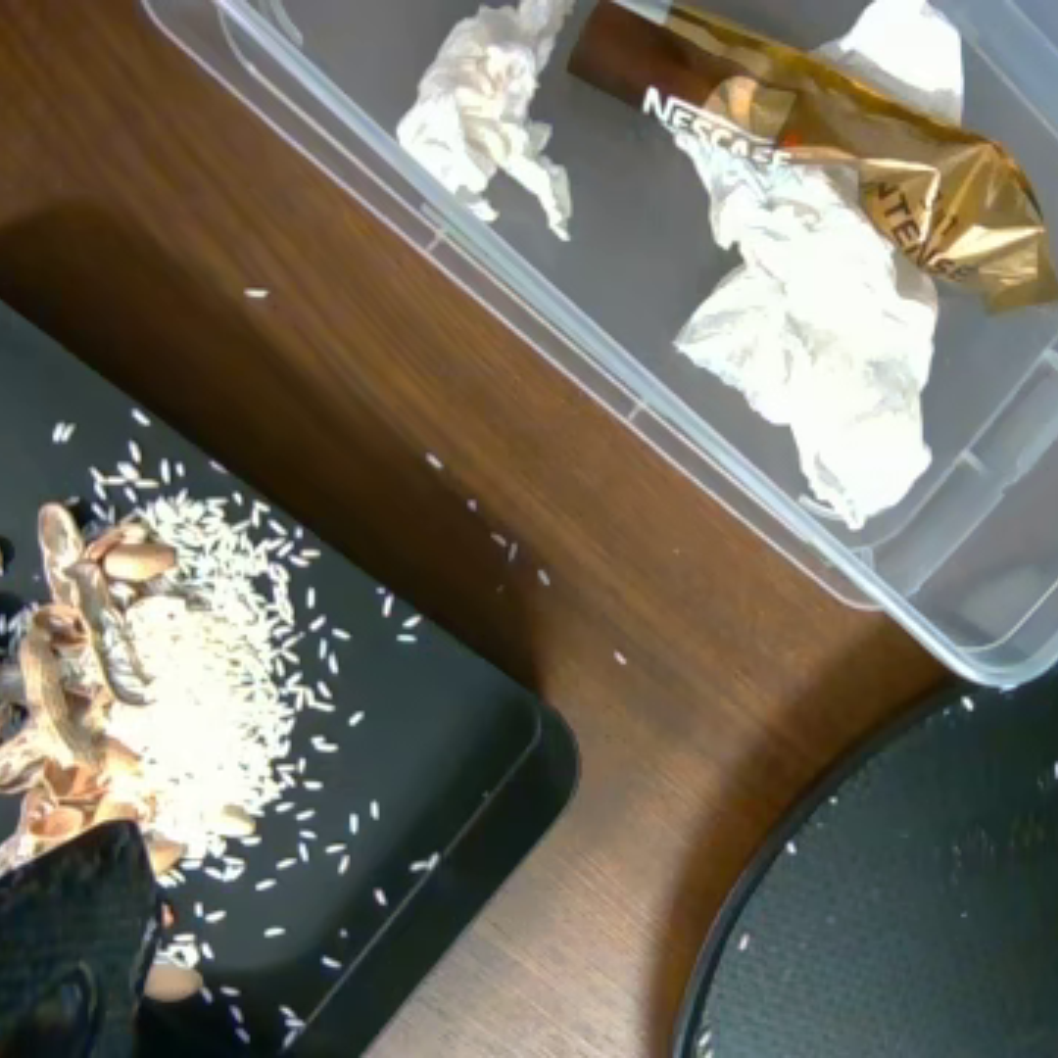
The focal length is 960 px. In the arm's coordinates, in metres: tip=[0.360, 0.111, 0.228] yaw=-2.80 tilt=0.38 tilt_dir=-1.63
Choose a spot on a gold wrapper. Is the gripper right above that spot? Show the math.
Gold wrapper: pixel (733, 89)
Going straight down, the gripper lands at: (521, 555)
Offset right in the image ≈ 0.060 m
Offset up in the image ≈ 0.144 m
Image right, in the arm's axes = (cos(yaw), sin(yaw)) = (cos(-2.80), sin(-2.80)) = (-0.942, -0.335)
Image up, in the arm's axes = (-sin(yaw), cos(yaw)) = (0.335, -0.942)
Move = offset right × image right + offset up × image up = 0.060 × (-0.942, -0.335) + 0.144 × (0.335, -0.942) = (-0.008, -0.156) m
Target = tip + move = (0.360, 0.111) + (-0.008, -0.156) = (0.352, -0.045) m
Distance to move = √((-0.008)² + (-0.156)²) = 0.156 m
Lined up (within 0.02 m)? 0.156 ≥ 0.02, so no
